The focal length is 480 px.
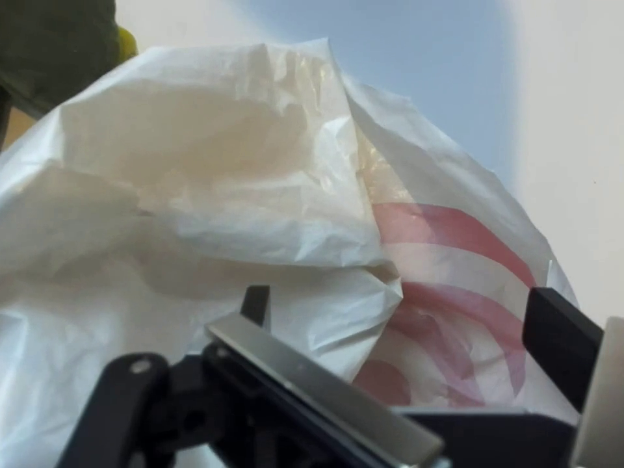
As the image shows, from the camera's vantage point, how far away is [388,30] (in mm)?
269

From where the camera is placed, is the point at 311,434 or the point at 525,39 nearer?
the point at 311,434

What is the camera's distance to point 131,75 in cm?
15.8

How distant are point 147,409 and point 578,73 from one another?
30.0 centimetres

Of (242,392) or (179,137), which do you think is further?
(179,137)

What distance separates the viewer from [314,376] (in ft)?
0.304

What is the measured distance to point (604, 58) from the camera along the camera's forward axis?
28.6 centimetres

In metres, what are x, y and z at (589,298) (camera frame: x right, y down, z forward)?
(0.167, 0.039, 0.289)

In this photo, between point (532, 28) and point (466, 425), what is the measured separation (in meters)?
0.265

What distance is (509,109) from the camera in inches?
10.99

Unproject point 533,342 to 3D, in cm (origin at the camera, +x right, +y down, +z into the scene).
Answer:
(7.3, 3.6, 15.7)

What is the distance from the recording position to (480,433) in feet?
0.286

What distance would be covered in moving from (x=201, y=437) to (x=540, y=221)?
0.243m

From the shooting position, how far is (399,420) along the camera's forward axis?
0.080 m

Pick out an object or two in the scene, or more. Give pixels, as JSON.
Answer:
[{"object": "plastic bag", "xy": [255, 215]}]

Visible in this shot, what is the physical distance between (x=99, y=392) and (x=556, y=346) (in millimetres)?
126

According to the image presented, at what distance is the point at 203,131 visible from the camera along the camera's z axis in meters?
0.169

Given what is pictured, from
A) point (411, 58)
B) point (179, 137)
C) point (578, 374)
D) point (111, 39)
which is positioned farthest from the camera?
point (411, 58)
